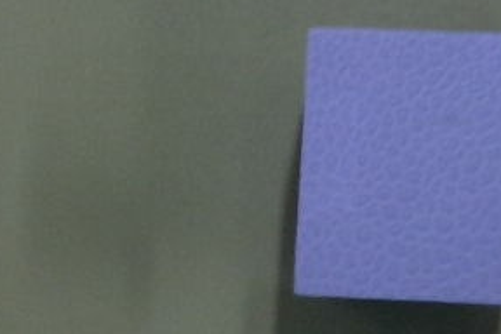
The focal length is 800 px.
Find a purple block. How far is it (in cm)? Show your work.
Location: (437, 140)
Edges: (431, 299), (439, 33)
Apparent size = sqrt((439 - 431)^2 + (299 - 33)^2) = 266 px
Real size ≈ 6.1 cm
Depth = focal length * real size / apparent size = 800 * 6.1 / 266 = 18.3 cm
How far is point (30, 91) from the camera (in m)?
0.251
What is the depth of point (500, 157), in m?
0.183
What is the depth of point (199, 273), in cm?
24.1
